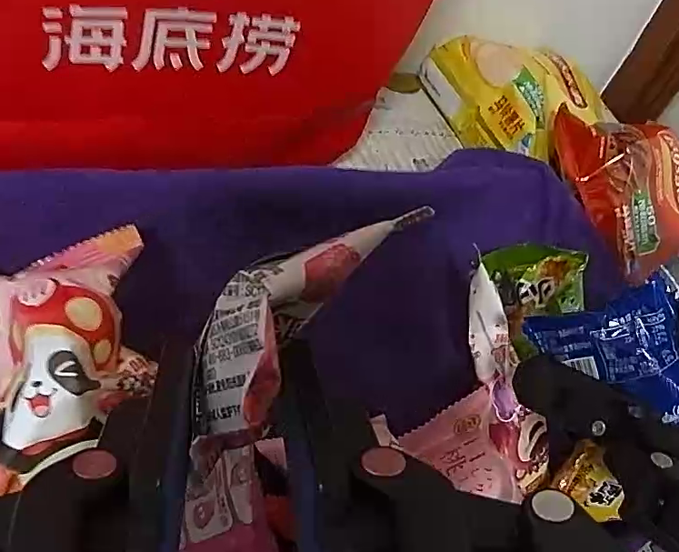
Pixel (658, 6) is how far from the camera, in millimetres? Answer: around 515 millimetres
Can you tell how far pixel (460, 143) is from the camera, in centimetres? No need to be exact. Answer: around 38 centimetres
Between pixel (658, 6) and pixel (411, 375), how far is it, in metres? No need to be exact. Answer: around 0.55 metres
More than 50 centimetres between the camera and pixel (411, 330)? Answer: no
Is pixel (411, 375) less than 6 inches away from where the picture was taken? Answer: no
